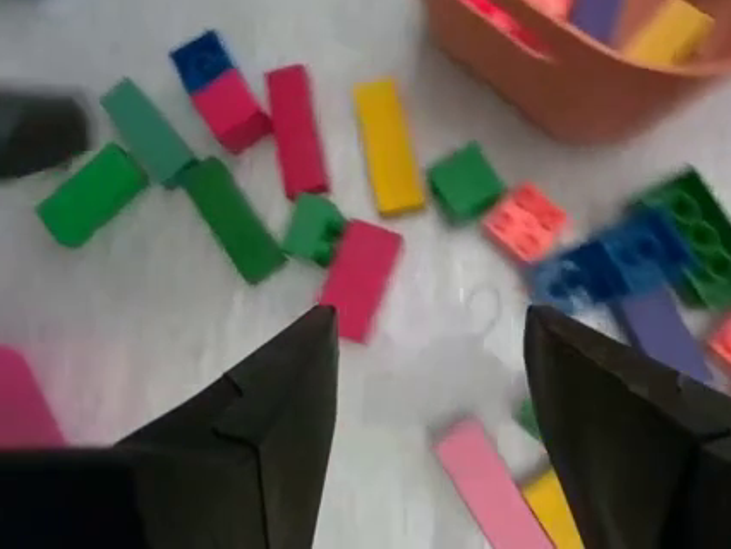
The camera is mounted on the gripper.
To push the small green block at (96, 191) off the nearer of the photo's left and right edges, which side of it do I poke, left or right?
Right.
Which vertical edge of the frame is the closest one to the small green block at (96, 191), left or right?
Left.
